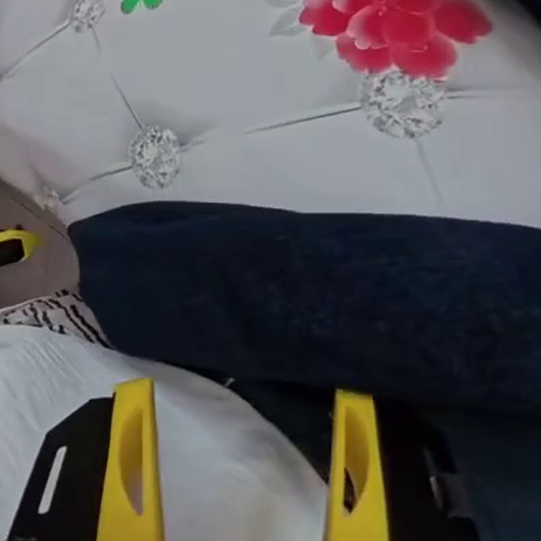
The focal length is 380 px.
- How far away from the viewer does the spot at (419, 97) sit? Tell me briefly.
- Roughly 184 mm.
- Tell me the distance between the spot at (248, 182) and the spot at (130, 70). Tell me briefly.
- About 114 mm.
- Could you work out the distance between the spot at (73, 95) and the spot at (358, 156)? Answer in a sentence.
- It comes to 205 mm.
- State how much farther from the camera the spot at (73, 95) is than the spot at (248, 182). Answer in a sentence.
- Depth difference is 34 mm.
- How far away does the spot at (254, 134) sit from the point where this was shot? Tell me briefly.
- Roughly 215 mm.
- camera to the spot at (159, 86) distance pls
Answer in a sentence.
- It's roughly 229 mm from the lens.
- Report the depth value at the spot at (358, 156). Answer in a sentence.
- It's roughly 198 mm from the lens.
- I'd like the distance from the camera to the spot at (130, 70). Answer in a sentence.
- The depth is 233 mm.
